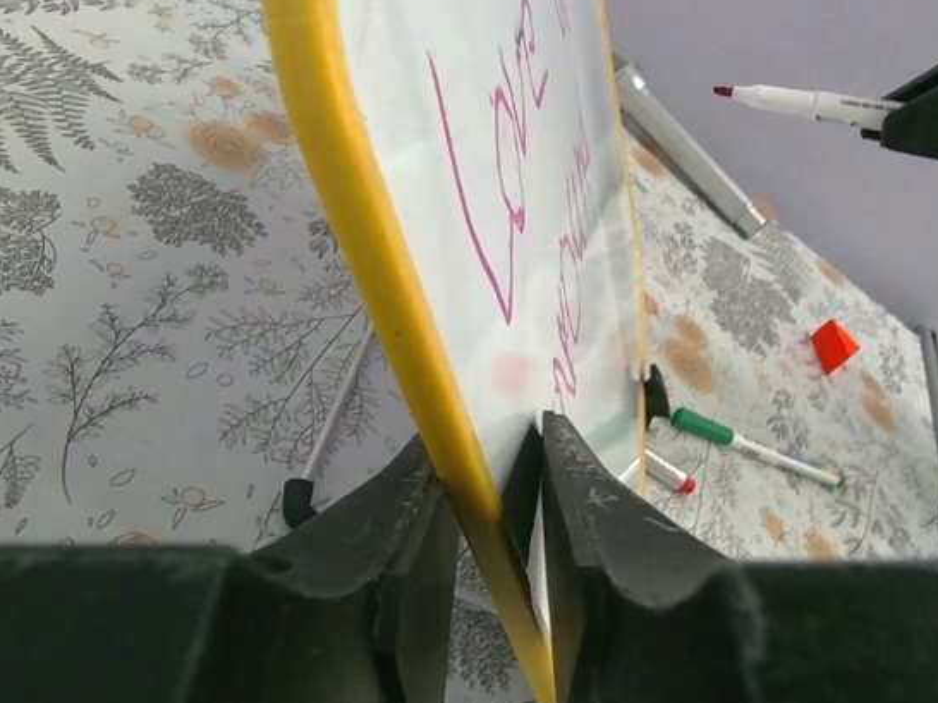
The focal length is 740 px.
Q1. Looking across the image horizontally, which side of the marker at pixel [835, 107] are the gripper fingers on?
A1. Left.

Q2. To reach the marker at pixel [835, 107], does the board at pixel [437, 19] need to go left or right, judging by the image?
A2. Right.

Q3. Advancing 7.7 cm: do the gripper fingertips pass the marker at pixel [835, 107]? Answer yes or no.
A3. No.

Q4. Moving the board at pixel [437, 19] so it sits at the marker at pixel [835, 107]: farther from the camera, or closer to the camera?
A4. Farther.

